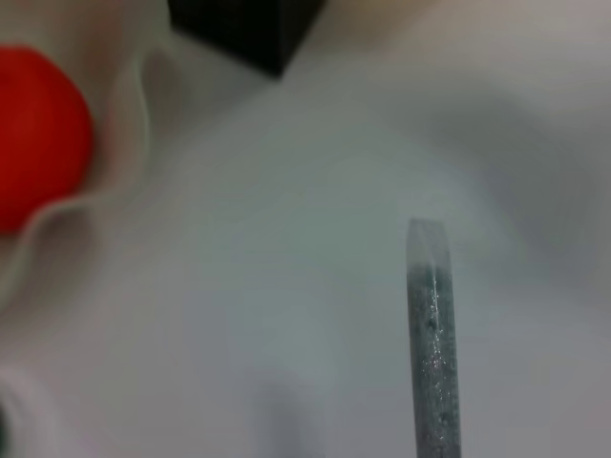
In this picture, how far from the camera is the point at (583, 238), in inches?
11 in
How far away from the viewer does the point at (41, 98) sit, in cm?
24 cm
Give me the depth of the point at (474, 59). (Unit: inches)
12 in
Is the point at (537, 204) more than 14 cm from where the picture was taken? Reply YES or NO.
YES
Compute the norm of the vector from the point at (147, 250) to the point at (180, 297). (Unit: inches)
1 in
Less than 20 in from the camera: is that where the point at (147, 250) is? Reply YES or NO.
YES
